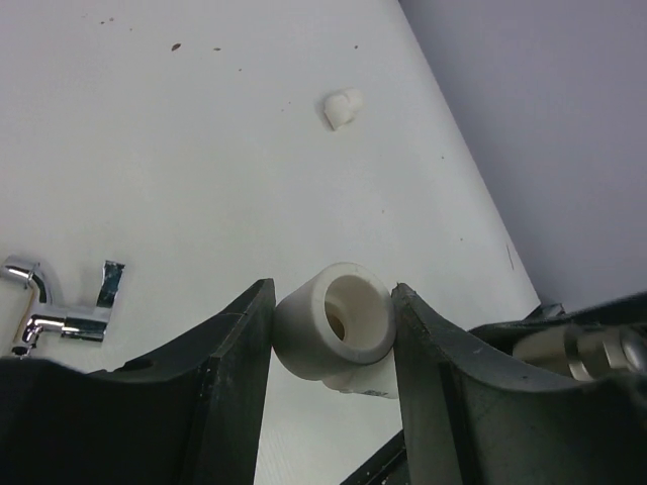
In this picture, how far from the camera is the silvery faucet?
Approx. 29.0 cm
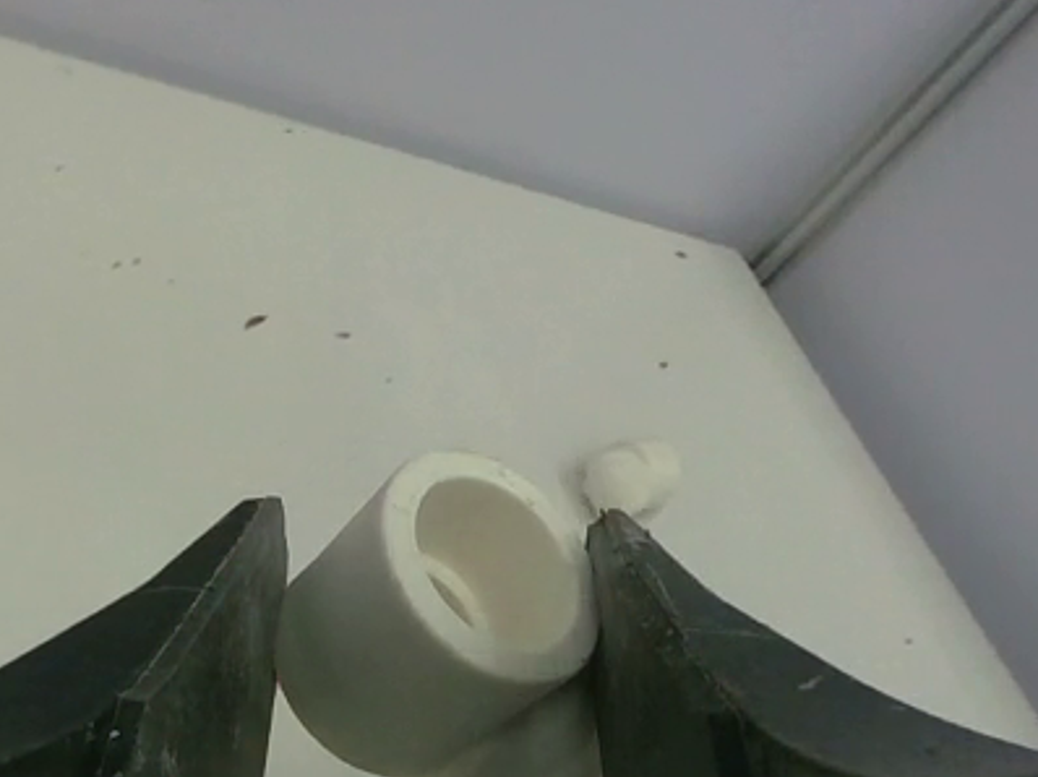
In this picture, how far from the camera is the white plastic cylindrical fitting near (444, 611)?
Approx. 11.8 cm
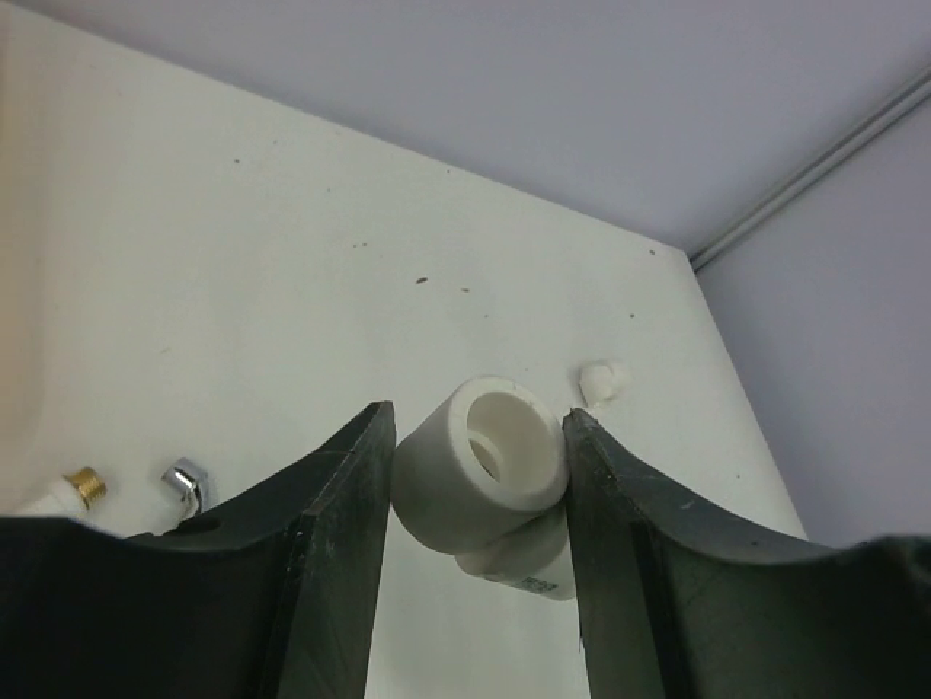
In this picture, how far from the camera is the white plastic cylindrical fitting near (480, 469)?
Approx. 11.7 cm
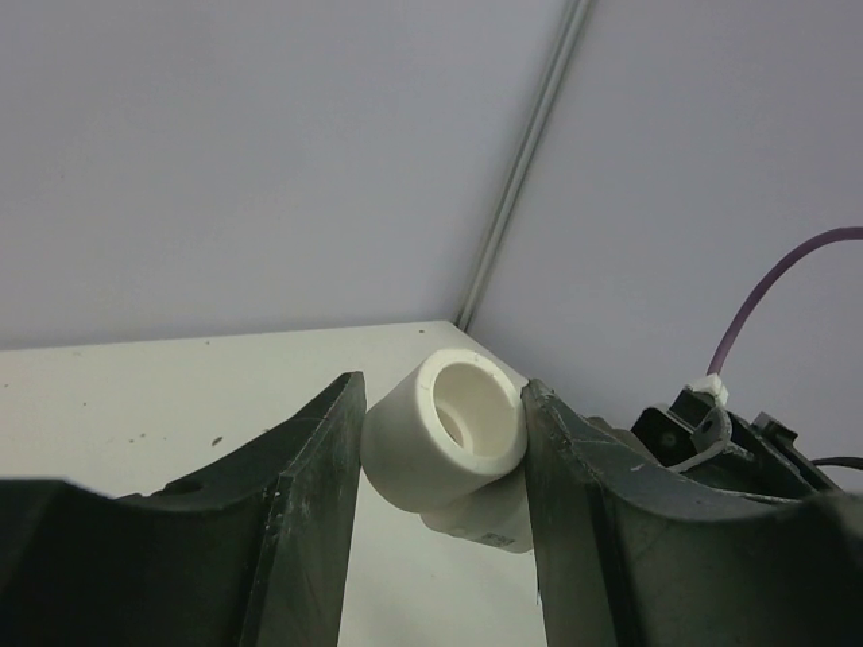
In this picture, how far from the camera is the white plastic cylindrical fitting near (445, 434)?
Approx. 11.8 cm
